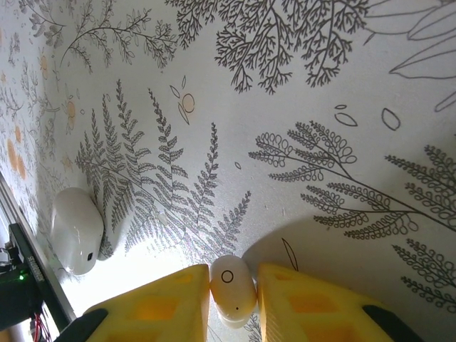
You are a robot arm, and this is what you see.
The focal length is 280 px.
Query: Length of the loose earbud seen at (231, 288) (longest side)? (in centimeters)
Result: roughly 2.5cm
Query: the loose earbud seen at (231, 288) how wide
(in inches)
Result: roughly 0.6in
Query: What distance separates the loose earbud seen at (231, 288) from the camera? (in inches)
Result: roughly 3.5in
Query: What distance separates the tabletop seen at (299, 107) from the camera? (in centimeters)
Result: roughly 7.9cm
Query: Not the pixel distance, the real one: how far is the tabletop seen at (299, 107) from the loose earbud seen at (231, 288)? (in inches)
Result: roughly 2.4in
